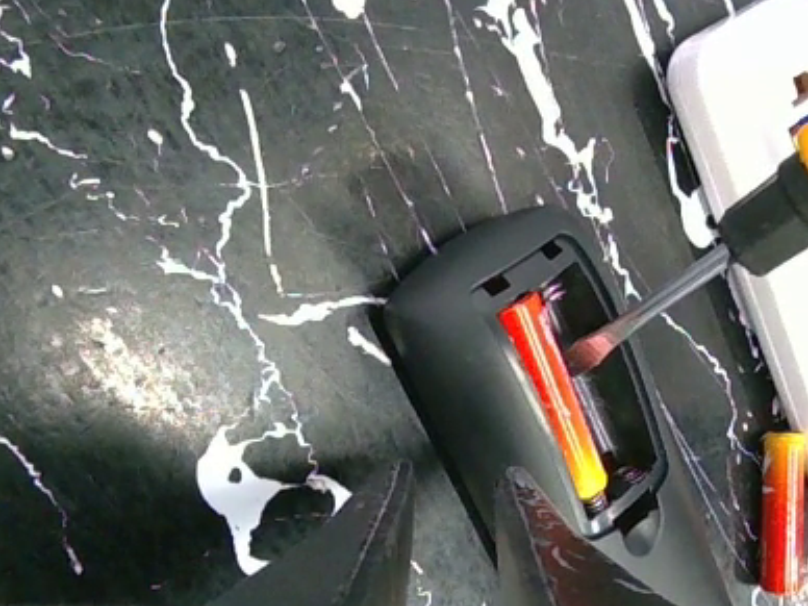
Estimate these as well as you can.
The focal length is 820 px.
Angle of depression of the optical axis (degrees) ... 61
